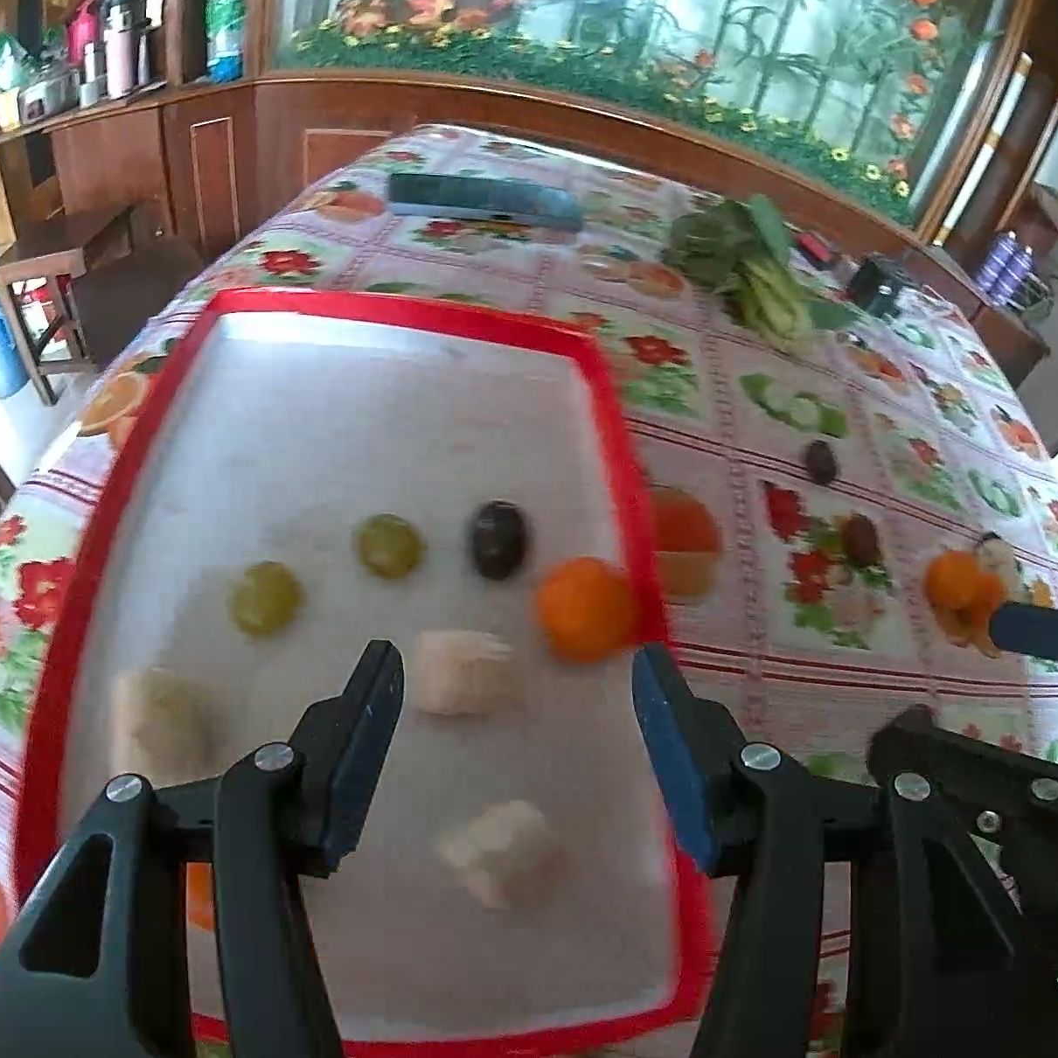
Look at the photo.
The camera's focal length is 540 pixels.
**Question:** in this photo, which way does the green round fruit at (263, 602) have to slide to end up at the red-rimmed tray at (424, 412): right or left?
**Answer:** Right.

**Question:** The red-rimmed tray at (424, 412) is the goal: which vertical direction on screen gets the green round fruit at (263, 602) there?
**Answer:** Up.

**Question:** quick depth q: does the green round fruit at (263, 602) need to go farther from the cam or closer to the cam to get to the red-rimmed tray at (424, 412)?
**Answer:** Farther.

